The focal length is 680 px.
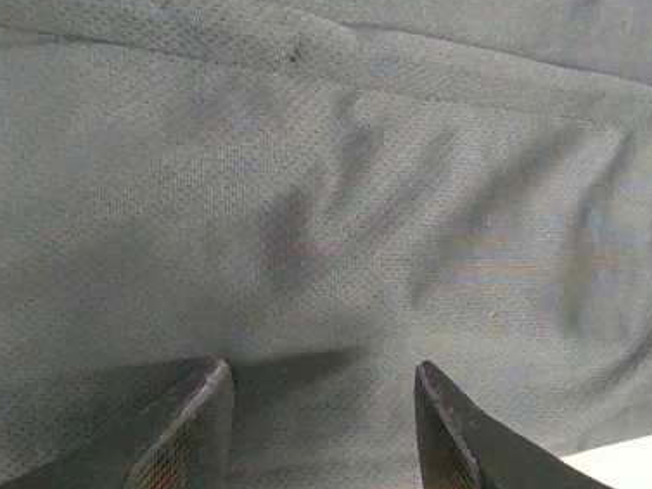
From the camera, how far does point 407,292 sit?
0.546 ft

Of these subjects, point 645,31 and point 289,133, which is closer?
point 289,133

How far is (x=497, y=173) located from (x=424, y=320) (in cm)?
4.1

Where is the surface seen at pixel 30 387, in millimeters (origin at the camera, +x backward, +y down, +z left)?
(-136, 29, 60)

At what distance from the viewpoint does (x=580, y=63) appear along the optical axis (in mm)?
173

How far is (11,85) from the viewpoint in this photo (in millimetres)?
125

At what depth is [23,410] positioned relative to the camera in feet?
0.45

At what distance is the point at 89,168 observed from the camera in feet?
0.43

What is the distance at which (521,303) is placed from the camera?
0.18 m

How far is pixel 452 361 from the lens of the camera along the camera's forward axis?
17.7 cm

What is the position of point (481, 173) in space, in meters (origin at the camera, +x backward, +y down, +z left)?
(-0.168, -0.017, -0.039)

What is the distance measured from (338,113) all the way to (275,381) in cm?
6.2

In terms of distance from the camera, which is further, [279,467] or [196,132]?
[279,467]

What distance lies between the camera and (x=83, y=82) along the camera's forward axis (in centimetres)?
12.9

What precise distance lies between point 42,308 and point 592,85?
14.1 cm

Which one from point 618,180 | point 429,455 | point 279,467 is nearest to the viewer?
point 429,455

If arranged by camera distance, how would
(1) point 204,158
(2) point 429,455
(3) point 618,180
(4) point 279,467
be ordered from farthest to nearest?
1. (3) point 618,180
2. (4) point 279,467
3. (1) point 204,158
4. (2) point 429,455

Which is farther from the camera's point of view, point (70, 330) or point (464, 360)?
point (464, 360)

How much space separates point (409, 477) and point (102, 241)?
0.10m

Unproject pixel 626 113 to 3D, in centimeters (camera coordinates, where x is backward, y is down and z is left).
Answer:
(-18.1, -3.5, -8.1)

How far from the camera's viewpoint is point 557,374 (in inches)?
7.66

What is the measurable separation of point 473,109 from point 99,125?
85 mm

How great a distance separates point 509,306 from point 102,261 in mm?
105
